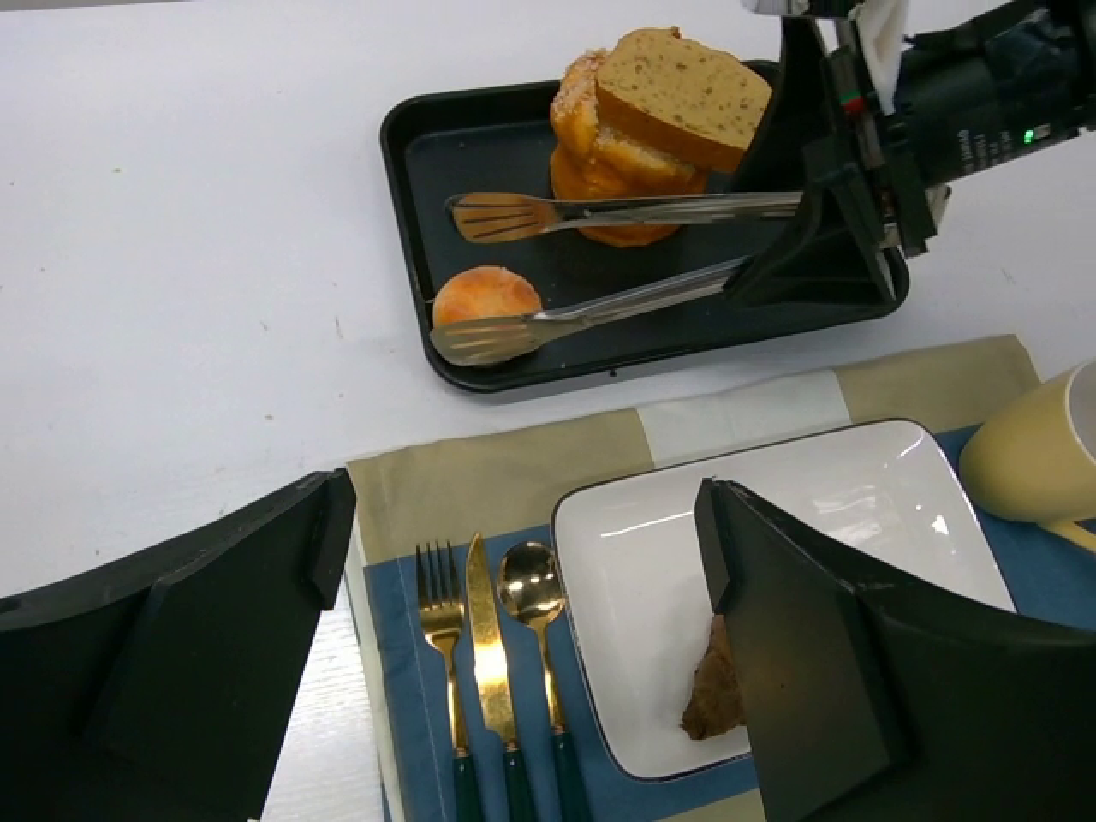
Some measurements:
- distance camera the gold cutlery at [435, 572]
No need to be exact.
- approx. 15 inches
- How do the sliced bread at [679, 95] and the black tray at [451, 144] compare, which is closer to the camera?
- the sliced bread
